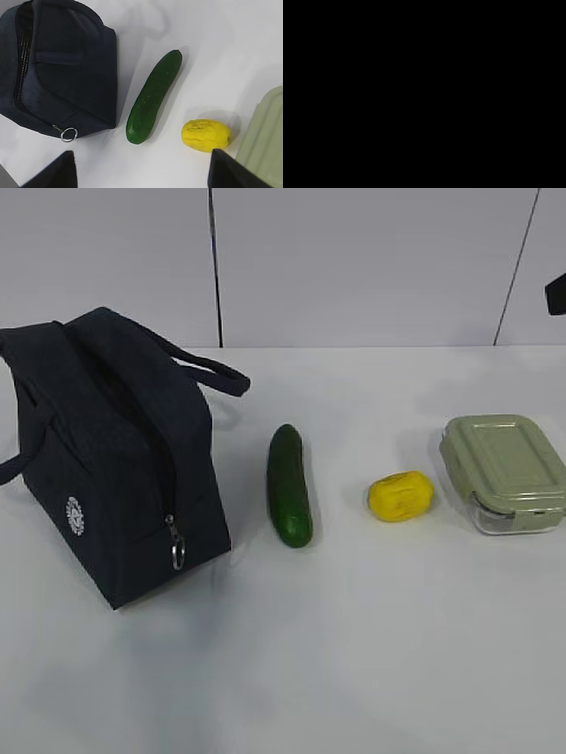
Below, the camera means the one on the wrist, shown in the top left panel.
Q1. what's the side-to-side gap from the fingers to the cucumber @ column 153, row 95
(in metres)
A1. Probably 0.03 metres right.

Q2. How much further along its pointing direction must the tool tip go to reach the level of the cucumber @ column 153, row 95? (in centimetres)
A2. The cucumber @ column 153, row 95: 29 centimetres.

